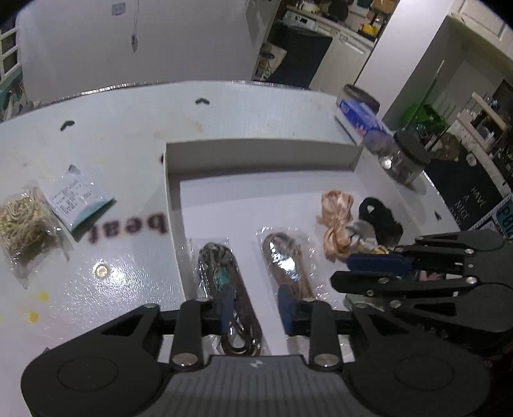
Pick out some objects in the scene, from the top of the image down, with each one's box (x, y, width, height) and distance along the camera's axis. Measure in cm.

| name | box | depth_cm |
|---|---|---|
| glass jar | [336, 84, 44, 31] | 48.9 |
| blue box | [335, 99, 58, 55] | 41.4 |
| glass jar | [378, 130, 53, 55] | 38.4 |
| white box | [164, 139, 256, 216] | 29.4 |
| small white packet | [44, 164, 69, 68] | 22.0 |
| peach satin scrunchie | [317, 190, 37, 71] | 28.4 |
| black scrunchie | [359, 197, 44, 51] | 29.3 |
| brown cord in plastic bag | [262, 233, 53, 66] | 25.6 |
| black cord in plastic bag | [198, 242, 64, 114] | 22.5 |

